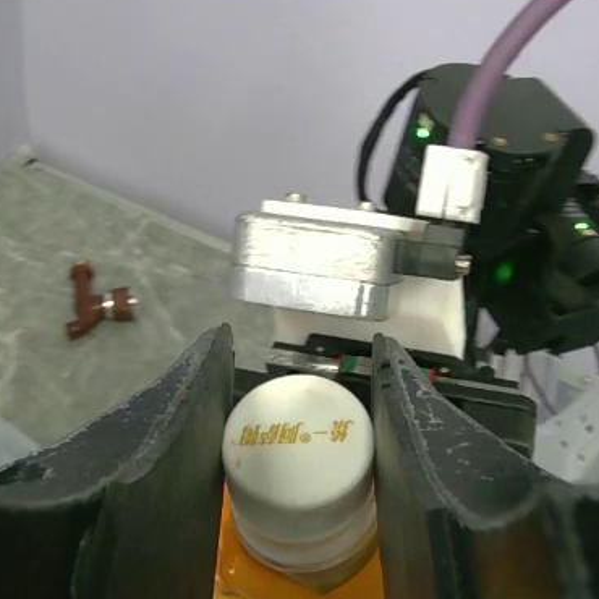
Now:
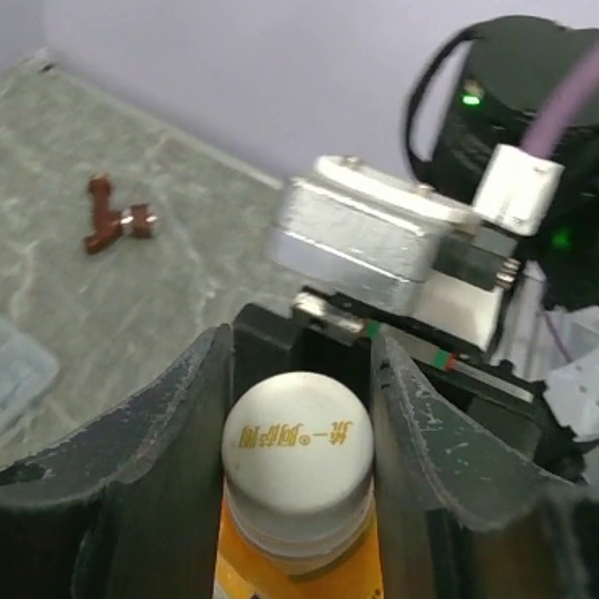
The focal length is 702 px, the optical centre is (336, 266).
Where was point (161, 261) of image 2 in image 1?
[143, 342]
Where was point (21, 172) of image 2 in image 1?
[4, 263]
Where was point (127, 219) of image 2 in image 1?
[108, 302]
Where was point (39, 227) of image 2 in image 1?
[22, 315]
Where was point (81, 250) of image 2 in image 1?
[63, 335]
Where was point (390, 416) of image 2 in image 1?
on the gripper
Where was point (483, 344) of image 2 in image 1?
moved
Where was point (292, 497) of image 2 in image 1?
moved
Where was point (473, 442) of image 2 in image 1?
on the gripper
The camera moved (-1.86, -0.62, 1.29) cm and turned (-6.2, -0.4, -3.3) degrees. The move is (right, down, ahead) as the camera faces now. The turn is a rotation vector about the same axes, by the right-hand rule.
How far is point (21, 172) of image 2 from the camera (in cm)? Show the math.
Match in image 1: (4, 263)
Lens distortion: small
Without the rotation = (4, 263) rotated by (6.2, 0.4, 3.3) degrees = (10, 168)
Parallax in x = 10 - 21 = -11 px
Pixels from centre = 10 - 336 = -326 px
Depth = (focal length × move right - pixels from centre × move ahead) / parallax = (702 × (-1.86) - (-326) × 1.29) / (-11) = (-1305.72 - (-420.54)) / (-11) = -885.18 / (-11) = 80.5 cm
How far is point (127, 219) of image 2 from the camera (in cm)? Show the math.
Match in image 1: (108, 302)
Lens distortion: small
Without the rotation = (108, 302) rotated by (6.2, 0.4, 3.3) degrees = (114, 213)
Parallax in x = 114 - 127 = -13 px
Pixels from centre = 114 - 336 = -222 px
Depth = (focal length × move right - pixels from centre × move ahead) / parallax = (702 × (-1.86) - (-222) × 1.29) / (-13) = (-1305.72 - (-286.38)) / (-13) = -1019.34 / (-13) = 78.4 cm
